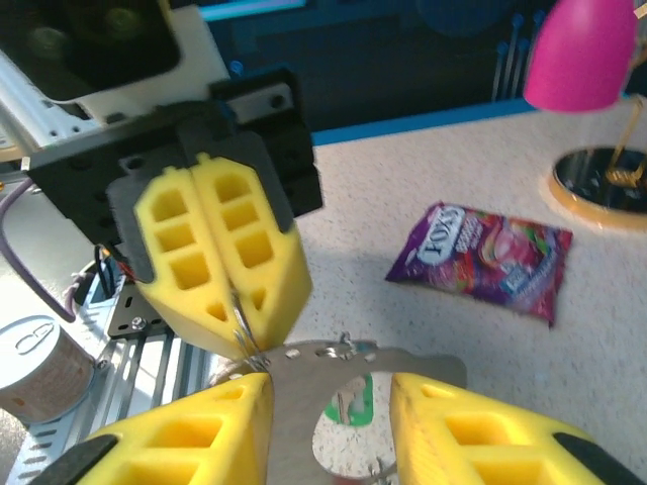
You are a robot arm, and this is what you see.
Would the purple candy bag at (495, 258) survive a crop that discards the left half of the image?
Yes
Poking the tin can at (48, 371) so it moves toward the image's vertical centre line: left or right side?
Left
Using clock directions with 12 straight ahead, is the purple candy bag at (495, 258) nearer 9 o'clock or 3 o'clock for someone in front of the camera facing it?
9 o'clock
